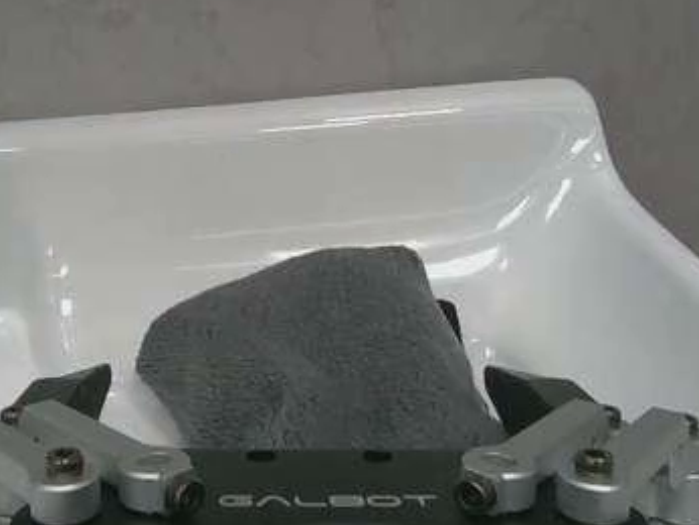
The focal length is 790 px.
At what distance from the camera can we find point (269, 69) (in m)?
0.29

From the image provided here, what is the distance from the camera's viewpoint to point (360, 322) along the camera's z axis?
21.5 centimetres

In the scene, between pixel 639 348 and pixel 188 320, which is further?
pixel 639 348

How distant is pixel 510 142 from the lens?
303 mm

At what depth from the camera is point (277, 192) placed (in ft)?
0.96

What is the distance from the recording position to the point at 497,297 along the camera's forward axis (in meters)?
0.30

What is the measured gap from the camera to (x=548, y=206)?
0.30 meters

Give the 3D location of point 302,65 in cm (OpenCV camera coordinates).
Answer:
(-1.8, -7.5, 29.3)

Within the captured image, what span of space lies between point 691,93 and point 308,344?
0.22 metres

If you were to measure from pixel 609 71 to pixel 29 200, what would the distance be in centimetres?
23.2

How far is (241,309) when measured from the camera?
0.22 meters

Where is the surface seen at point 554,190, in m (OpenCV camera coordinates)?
(0.076, -0.027, 0.303)

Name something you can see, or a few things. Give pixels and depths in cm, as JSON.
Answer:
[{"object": "towel", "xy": [312, 342], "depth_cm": 21.1}]

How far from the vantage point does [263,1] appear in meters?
0.28

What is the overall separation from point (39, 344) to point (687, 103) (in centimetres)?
27.9

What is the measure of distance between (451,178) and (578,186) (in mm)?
46

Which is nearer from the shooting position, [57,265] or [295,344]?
[295,344]

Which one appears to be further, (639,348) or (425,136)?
(425,136)
